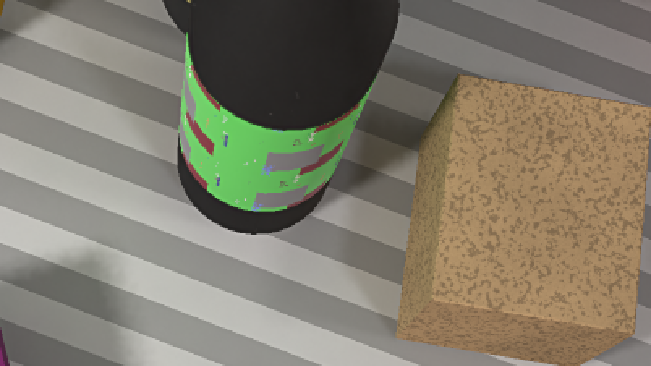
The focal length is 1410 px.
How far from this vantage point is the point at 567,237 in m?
0.608

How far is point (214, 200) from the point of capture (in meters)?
0.645

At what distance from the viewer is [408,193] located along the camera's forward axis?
69.5 cm

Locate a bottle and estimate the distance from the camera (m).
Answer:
(287, 31), 0.480 m

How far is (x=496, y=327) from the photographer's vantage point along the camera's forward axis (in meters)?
0.623

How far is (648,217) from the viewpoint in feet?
2.322

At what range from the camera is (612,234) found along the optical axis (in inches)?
24.04

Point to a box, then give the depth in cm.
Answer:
[527,224], 60.7 cm
